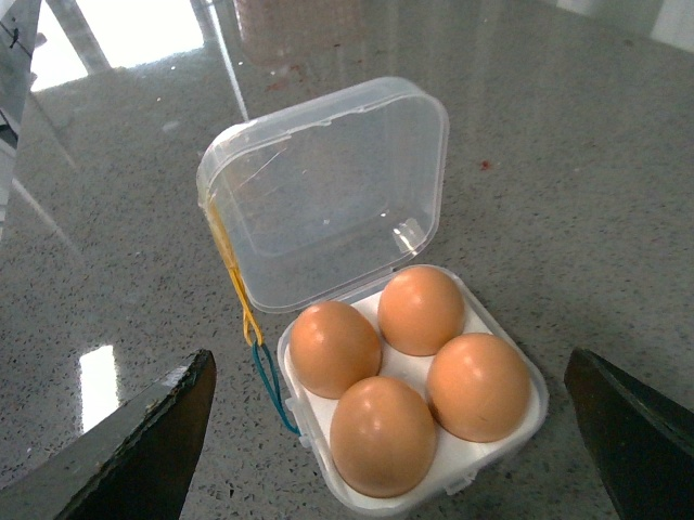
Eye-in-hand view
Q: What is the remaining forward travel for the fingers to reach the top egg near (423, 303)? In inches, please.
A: 3.4
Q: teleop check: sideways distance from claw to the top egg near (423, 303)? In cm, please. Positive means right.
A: +2.6
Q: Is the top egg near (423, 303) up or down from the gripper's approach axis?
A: down
